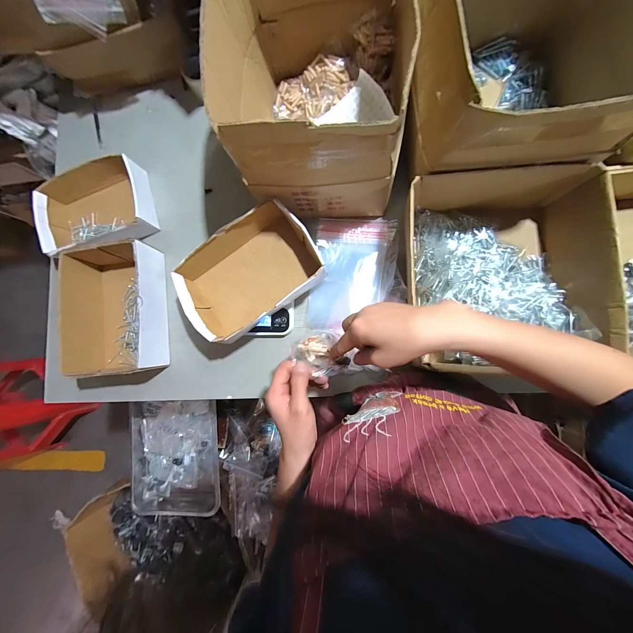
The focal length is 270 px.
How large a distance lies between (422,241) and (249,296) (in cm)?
34.5

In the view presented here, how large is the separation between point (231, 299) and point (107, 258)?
327 millimetres

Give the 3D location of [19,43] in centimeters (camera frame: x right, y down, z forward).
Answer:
(-61.9, -56.8, 57.1)

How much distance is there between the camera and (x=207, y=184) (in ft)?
2.00

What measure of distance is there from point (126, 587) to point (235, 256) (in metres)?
1.32

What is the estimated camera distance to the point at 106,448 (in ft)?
4.88

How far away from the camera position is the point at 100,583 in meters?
0.98

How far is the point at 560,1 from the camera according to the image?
46.1cm

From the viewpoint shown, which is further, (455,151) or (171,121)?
(171,121)

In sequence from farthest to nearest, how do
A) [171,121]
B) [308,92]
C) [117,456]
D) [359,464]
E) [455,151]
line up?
[117,456] → [171,121] → [308,92] → [455,151] → [359,464]

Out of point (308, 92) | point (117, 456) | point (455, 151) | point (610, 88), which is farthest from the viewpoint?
point (117, 456)

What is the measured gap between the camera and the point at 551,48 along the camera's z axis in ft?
1.64

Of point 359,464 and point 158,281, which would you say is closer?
point 359,464

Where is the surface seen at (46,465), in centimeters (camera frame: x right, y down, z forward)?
(-145.9, 80.9, 148.4)

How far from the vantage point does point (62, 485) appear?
150.6 cm

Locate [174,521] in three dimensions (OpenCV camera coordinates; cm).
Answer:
(-57.5, 83.3, 111.3)

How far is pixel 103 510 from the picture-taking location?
102.7 centimetres

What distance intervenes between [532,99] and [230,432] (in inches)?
42.15

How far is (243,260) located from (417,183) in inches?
13.59

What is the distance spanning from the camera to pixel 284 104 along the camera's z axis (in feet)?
1.92

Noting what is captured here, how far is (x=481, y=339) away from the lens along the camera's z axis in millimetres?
268

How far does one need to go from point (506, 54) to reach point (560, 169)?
296mm
